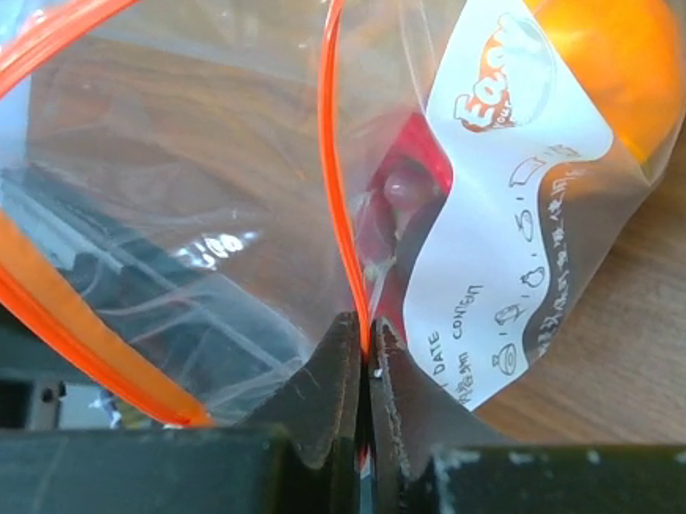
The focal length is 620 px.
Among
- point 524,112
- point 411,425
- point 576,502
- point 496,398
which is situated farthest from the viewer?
point 496,398

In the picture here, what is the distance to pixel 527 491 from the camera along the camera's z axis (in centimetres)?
3.2

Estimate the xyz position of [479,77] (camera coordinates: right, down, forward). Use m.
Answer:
(0.039, -0.051, 0.173)

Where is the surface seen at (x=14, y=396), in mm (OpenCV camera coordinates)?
(-128, 55, 247)

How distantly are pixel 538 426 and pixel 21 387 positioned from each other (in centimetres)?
23.5

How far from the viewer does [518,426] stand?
0.314m

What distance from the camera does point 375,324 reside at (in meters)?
0.135

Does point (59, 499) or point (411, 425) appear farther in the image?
point (411, 425)

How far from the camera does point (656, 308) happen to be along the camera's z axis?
0.866 feet

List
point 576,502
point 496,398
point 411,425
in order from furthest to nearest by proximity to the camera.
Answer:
point 496,398 > point 411,425 > point 576,502

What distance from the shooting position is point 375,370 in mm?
108

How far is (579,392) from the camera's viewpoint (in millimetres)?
291

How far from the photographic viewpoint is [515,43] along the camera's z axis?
17.1 centimetres

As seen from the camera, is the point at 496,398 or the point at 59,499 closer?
the point at 59,499

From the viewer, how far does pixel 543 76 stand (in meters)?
0.170

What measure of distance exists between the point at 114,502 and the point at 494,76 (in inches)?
6.42

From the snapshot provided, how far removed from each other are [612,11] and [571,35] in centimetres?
1.7

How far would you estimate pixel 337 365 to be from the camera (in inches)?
4.24

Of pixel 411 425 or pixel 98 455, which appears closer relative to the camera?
pixel 98 455

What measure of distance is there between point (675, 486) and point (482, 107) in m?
0.153

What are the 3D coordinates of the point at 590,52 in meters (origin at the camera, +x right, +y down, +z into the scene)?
(0.082, -0.067, 0.199)
